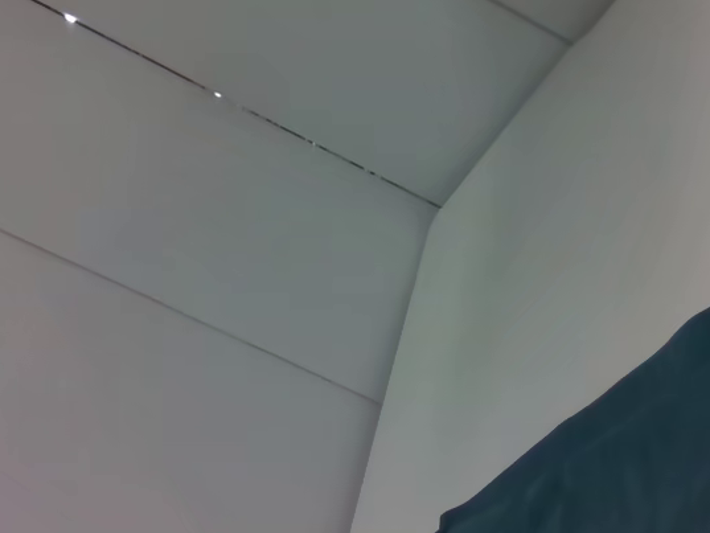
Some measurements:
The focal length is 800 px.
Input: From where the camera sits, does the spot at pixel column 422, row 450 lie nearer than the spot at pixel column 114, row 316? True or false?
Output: True.
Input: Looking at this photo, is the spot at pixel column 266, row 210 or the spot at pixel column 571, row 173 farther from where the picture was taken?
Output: spot at pixel column 266, row 210
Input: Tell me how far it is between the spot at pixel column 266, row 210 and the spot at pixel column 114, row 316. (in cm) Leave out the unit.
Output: 28.6
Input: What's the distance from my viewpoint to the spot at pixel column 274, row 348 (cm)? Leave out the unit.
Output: 110.1
